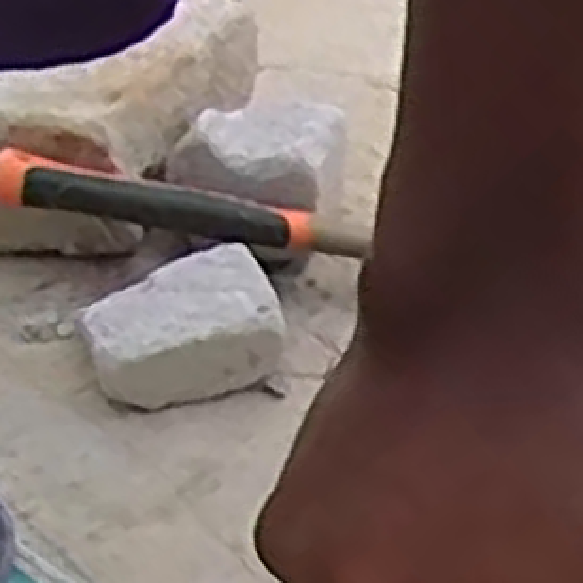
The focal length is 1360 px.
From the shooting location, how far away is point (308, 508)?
1.102 ft

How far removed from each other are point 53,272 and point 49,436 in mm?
149

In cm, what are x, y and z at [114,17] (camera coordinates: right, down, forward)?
(-3.9, -6.0, 30.7)

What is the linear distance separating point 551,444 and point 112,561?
1.180 ft

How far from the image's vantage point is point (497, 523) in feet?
1.008

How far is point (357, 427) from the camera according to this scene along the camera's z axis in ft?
1.109

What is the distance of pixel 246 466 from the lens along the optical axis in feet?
2.255

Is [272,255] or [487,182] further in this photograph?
[272,255]

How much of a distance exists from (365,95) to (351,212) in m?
0.144

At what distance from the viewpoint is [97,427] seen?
71.3cm

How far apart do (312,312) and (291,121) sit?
11.8 centimetres

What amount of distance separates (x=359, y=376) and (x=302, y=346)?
1.378 ft

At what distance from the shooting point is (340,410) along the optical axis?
0.344 metres

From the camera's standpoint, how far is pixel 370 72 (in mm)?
1049

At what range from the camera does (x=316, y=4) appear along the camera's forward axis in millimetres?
1158

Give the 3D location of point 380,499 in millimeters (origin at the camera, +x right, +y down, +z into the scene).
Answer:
(21, 49, 320)

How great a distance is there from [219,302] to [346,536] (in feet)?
1.336

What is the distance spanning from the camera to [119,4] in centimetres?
30.6

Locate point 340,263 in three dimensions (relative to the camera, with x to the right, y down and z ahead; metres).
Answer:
(0.030, -0.017, 0.822)
